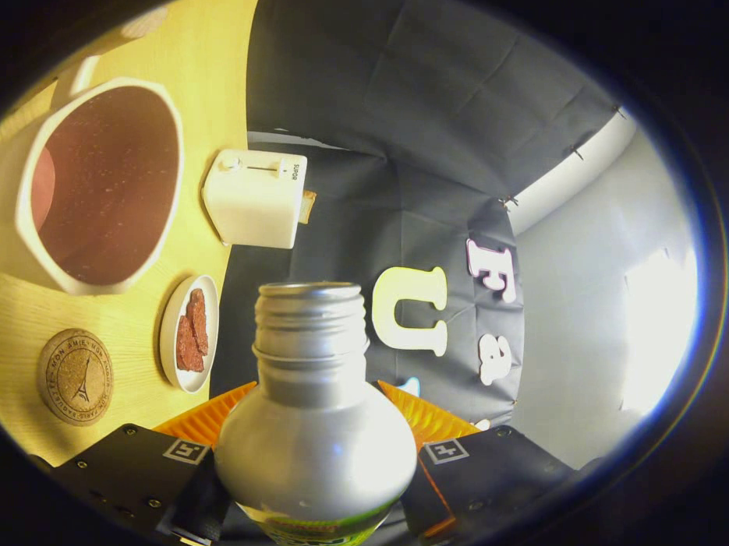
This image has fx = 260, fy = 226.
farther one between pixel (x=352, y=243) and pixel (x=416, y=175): pixel (x=416, y=175)
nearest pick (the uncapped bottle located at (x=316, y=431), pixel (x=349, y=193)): the uncapped bottle located at (x=316, y=431)
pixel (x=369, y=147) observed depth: 83.0cm
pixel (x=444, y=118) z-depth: 66.6cm
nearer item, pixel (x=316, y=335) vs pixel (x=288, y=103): pixel (x=316, y=335)
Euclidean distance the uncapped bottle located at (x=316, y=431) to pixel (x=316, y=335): 3.6cm
